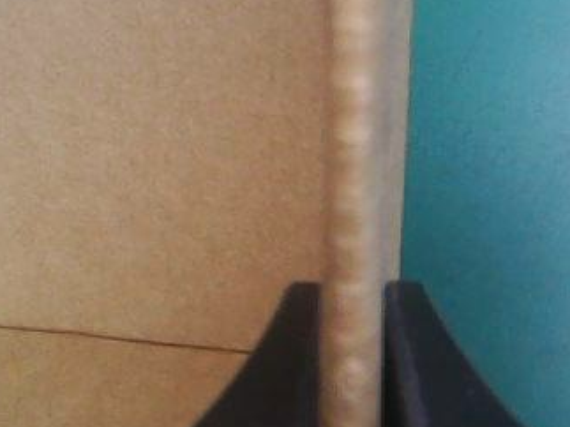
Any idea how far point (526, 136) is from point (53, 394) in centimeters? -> 24.3 centimetres
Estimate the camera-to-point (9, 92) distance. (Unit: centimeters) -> 17.6 centimetres
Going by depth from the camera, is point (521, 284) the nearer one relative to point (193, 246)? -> Nope
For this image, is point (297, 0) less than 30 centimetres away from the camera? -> Yep
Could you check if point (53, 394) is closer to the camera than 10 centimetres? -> Nope
